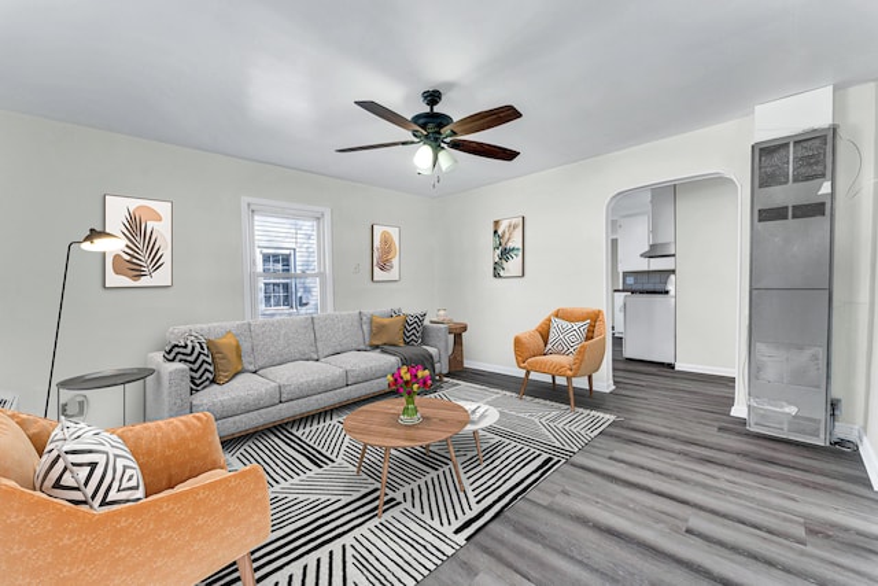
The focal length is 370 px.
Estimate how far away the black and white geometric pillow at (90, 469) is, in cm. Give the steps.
Endpoints: (39, 458), (145, 496)
Real span: about 35.5 cm
Span in the image = sqrt((145 - 39)^2 + (496 - 458)^2) = 113 px
Distance from the camera = focal length * real span / span in the image = 370 * 35.5 / 113 = 116.2 cm
